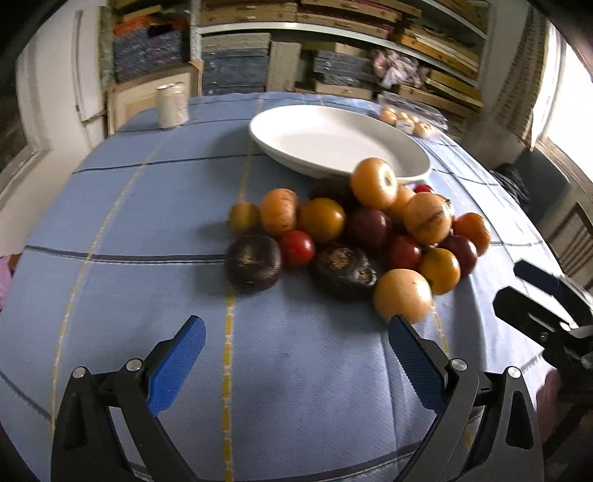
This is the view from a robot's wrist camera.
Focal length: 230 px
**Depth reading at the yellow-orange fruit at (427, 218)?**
It's 0.153 meters away.

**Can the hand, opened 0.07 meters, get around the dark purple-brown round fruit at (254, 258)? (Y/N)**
Y

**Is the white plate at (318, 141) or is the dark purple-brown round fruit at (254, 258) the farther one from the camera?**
The white plate is deeper.

